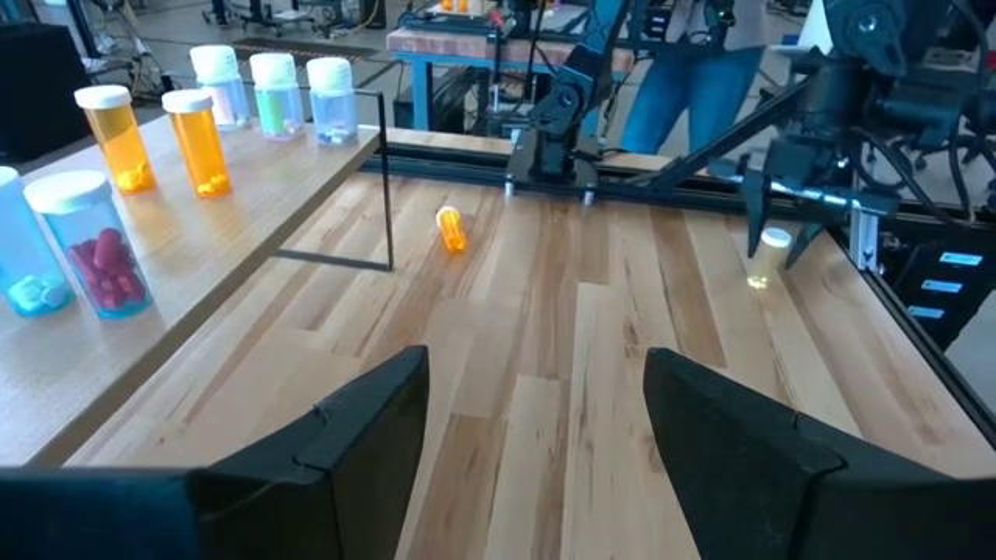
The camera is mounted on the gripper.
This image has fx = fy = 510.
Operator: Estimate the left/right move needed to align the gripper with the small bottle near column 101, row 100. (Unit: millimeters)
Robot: 250 millimeters to the left
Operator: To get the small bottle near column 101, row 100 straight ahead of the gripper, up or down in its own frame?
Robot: up
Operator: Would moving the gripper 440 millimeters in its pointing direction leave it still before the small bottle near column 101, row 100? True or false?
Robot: false
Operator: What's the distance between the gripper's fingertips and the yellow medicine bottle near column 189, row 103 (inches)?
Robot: 11.9 inches
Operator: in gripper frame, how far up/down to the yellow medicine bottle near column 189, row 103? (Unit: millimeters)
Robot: 55 millimeters up
